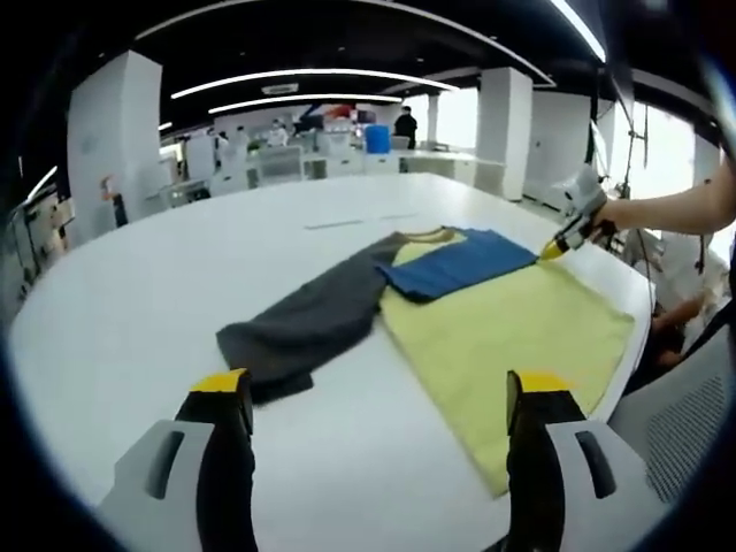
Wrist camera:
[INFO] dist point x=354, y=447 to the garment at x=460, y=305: 0.21m
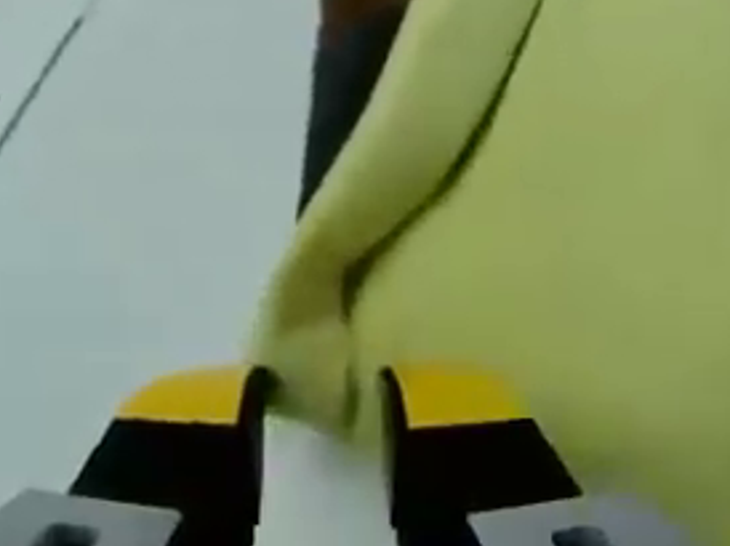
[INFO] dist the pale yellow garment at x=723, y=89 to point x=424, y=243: 0.09m
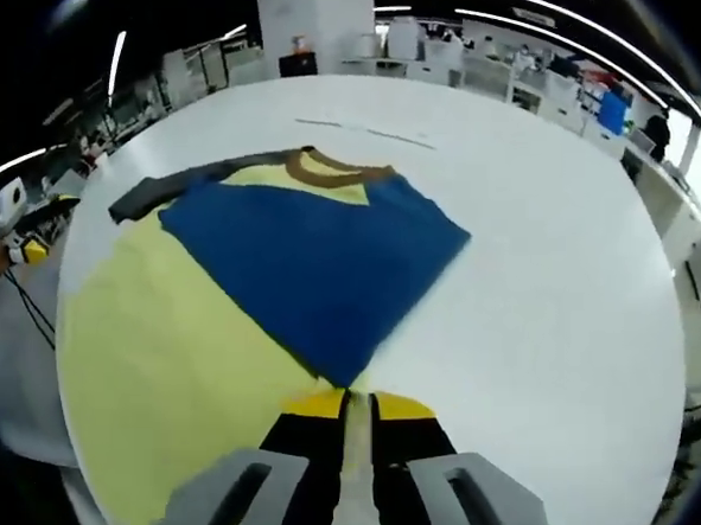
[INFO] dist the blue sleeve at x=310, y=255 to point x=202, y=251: 0.11m
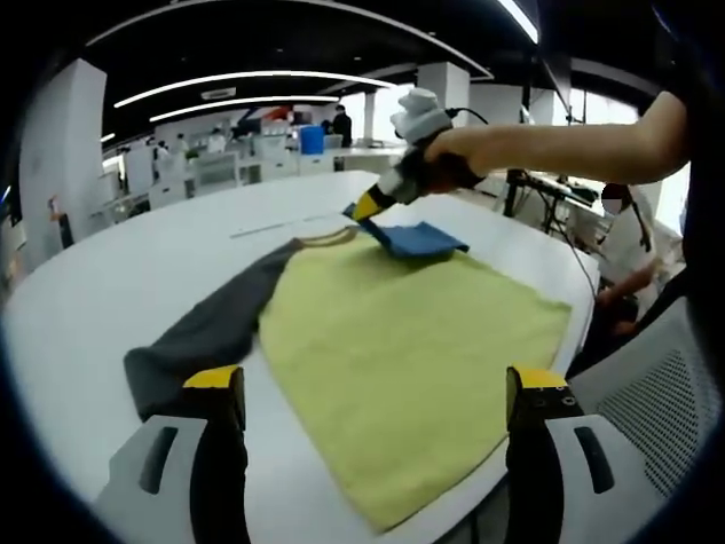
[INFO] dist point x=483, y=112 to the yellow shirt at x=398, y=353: 5.35m
